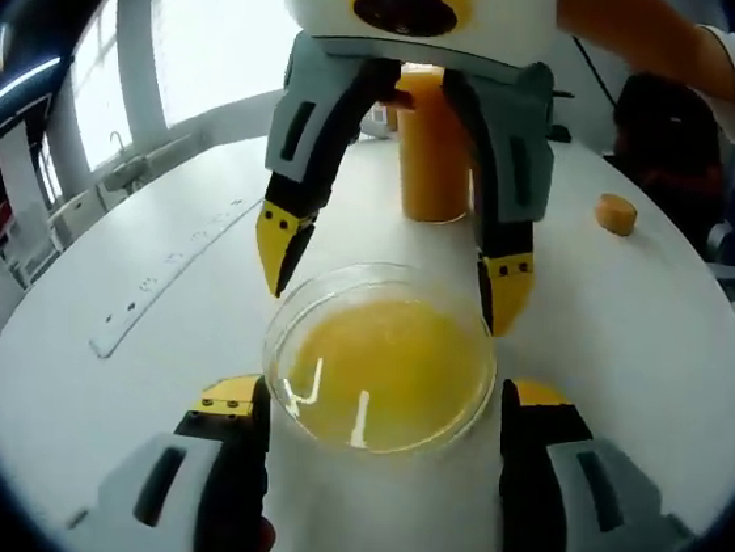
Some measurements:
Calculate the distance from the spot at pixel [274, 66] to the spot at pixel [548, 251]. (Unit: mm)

1398mm.

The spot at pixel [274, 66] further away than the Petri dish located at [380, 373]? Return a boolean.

True

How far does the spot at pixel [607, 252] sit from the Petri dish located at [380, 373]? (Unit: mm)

228mm.

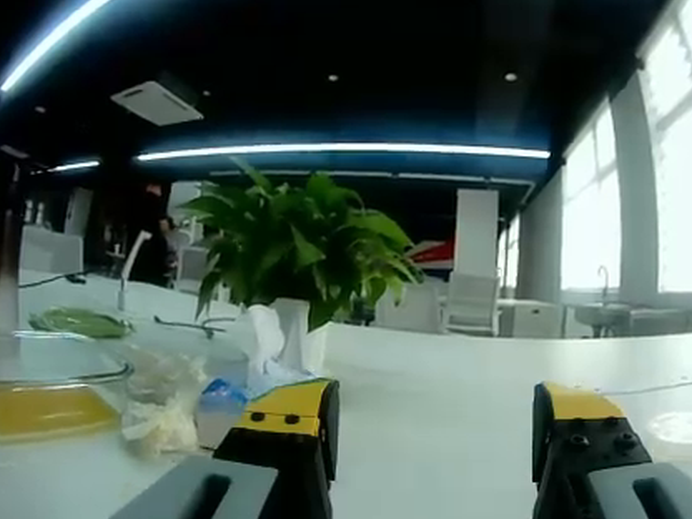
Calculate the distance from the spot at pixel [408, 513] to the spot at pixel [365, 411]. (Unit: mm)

211mm.

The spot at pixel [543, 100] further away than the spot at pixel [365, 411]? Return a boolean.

True

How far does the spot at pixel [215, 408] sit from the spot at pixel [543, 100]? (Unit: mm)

3561mm.

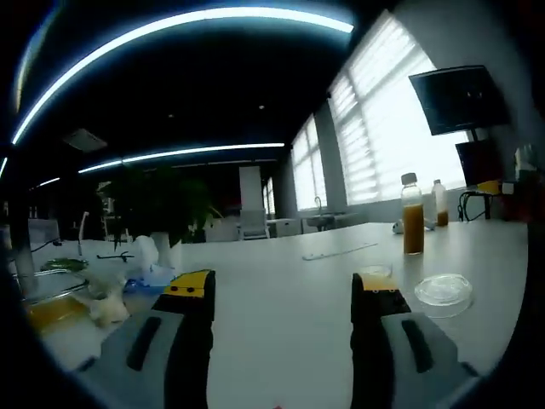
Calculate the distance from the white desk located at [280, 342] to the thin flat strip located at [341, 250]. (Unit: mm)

479mm.

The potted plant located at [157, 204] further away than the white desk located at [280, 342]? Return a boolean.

True

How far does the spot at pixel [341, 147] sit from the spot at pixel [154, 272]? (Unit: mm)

2489mm.

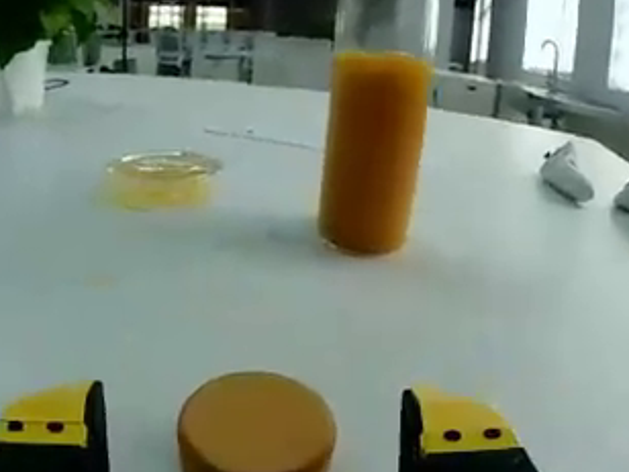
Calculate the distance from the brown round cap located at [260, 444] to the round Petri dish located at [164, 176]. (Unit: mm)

280mm.

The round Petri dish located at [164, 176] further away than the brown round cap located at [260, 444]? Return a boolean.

True

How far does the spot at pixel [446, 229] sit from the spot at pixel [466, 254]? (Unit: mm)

42mm.

